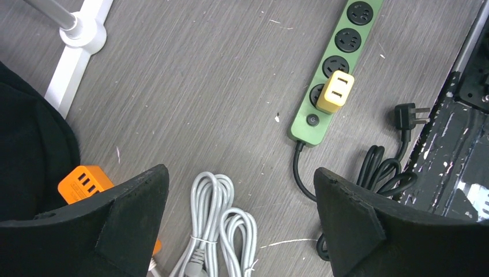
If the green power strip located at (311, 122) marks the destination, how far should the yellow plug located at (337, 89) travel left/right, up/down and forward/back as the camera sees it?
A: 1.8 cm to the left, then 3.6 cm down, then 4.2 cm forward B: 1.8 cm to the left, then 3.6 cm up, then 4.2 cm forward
A: 1.8 cm to the left, then 3.6 cm down, then 4.2 cm forward
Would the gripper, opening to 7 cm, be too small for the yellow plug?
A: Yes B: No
B: No
